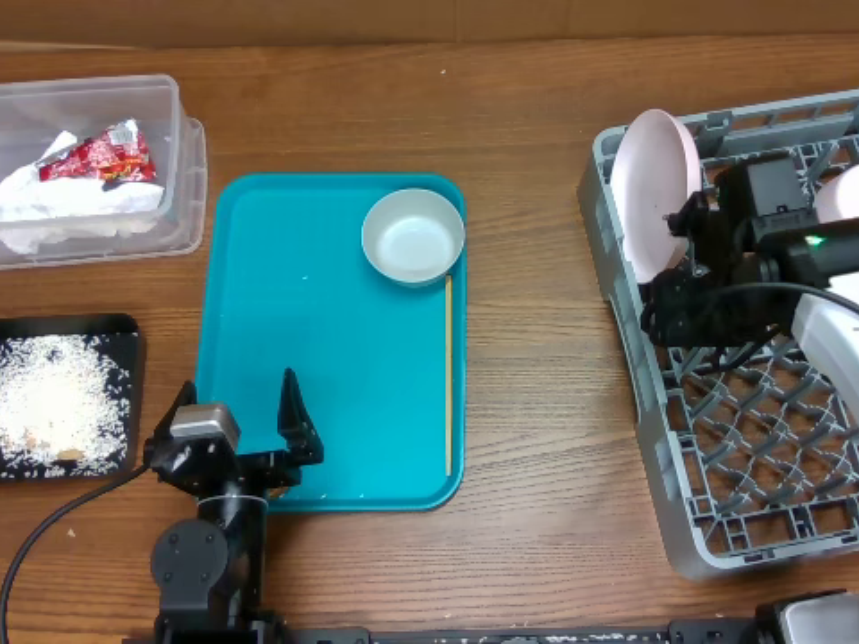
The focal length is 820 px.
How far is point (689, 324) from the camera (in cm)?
71.7
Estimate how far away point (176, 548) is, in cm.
59.2
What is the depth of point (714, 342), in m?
0.721
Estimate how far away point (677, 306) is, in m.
0.717
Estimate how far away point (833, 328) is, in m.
0.516
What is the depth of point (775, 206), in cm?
61.7
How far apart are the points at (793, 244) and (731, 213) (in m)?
0.097
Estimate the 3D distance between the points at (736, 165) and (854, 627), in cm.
34.4
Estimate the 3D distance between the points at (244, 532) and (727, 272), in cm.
45.0
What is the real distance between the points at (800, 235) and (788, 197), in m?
0.069
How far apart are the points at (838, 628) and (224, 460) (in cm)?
49.7
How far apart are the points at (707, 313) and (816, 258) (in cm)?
15.5
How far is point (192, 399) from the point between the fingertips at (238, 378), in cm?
4.9
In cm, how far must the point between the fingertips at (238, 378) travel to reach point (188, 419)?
6.1
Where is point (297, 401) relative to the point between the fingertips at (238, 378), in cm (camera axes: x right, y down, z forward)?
5.8, 2.0, -1.3
